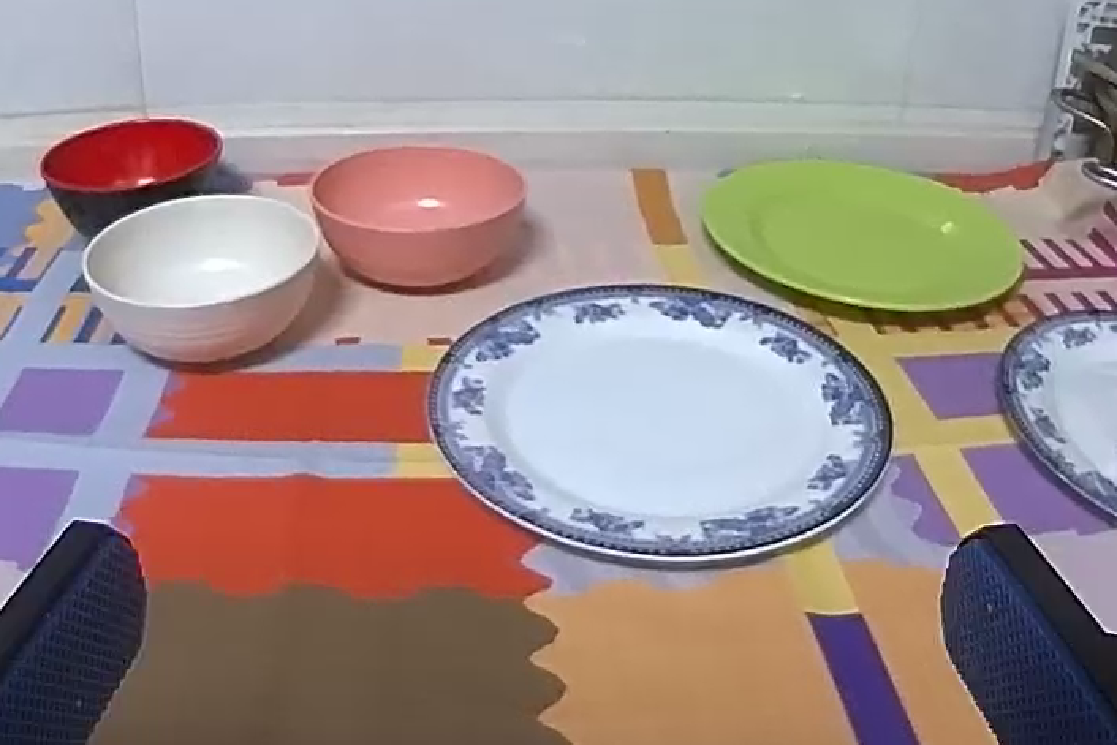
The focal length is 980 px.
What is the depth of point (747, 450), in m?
0.429
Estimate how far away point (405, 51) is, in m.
0.665
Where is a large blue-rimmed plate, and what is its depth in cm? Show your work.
Location: (655, 424)
Opposite edges: (429, 392), (888, 456)
Size in pixels = √((888 − 429)² + (456 − 392)²) = 463 px
True size ≈ 21.2 cm
Depth = focal length × true size ÷ size in pixels = 980 × 21.2 ÷ 463 = 44.9 cm
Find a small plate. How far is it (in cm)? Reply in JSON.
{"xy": [885, 239], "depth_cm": 63.1}
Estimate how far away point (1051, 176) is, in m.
0.702
